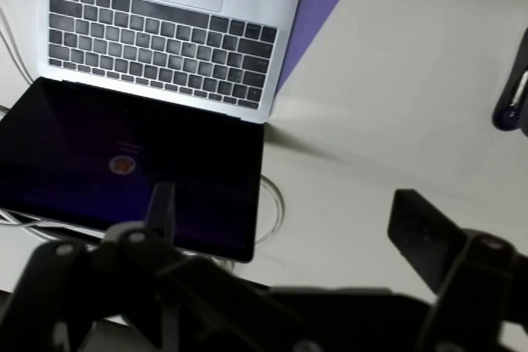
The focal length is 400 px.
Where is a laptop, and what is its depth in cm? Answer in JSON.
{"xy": [164, 24], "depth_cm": 49.0}
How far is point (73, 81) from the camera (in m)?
0.533
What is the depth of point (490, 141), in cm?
52.0
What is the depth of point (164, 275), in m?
0.093
